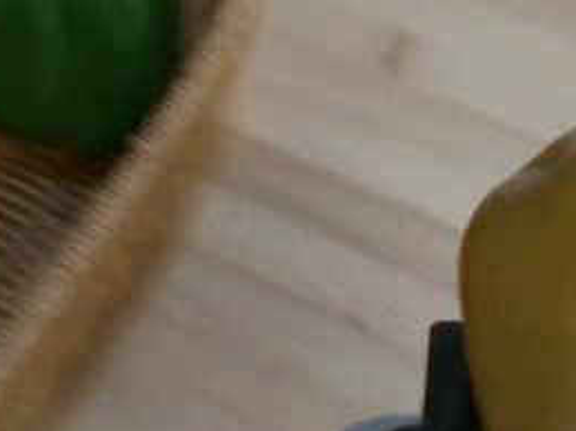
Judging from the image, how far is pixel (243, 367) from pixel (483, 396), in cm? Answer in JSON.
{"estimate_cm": 30.1}
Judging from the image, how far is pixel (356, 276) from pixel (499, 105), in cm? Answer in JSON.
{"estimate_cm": 8.7}
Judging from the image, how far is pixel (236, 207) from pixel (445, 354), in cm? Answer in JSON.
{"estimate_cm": 31.6}
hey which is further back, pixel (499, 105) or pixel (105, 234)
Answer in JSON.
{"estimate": "pixel (499, 105)"}
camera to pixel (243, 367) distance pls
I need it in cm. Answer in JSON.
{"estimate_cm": 44.3}
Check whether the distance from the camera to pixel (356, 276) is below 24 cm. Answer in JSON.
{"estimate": false}
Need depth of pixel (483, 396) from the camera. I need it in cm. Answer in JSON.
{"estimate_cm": 14.6}
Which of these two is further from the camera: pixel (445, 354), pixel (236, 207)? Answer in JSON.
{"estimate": "pixel (236, 207)"}
